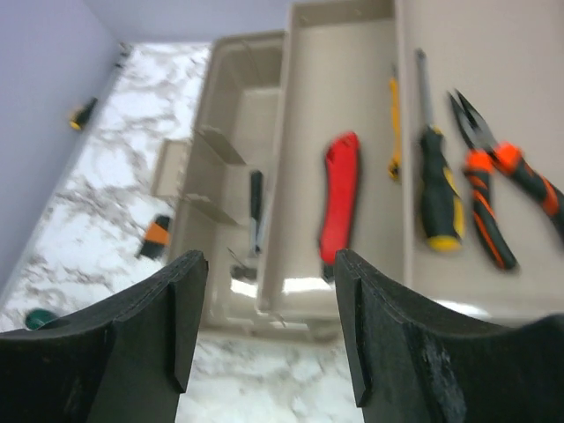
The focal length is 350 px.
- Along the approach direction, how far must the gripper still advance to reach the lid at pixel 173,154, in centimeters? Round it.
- 29 cm
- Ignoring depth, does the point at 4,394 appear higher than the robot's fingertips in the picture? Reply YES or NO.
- NO
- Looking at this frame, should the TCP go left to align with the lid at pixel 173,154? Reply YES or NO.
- YES
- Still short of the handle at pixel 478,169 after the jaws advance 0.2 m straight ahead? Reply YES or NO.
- NO
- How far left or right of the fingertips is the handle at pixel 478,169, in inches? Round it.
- right by 6 in
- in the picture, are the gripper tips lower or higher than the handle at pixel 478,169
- lower
